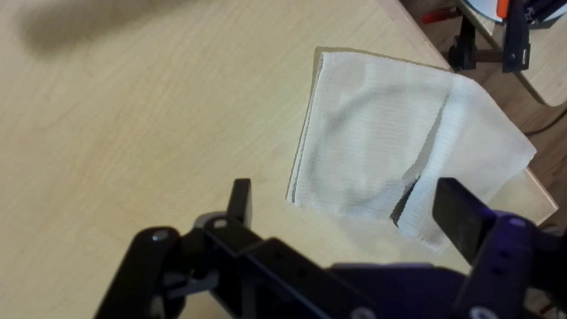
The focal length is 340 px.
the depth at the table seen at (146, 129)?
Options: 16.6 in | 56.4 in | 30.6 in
16.6 in
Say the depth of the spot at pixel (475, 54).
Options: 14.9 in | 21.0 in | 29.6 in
21.0 in
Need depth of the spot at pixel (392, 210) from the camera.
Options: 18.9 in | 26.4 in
18.9 in
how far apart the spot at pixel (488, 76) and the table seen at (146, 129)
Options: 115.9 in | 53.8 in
53.8 in
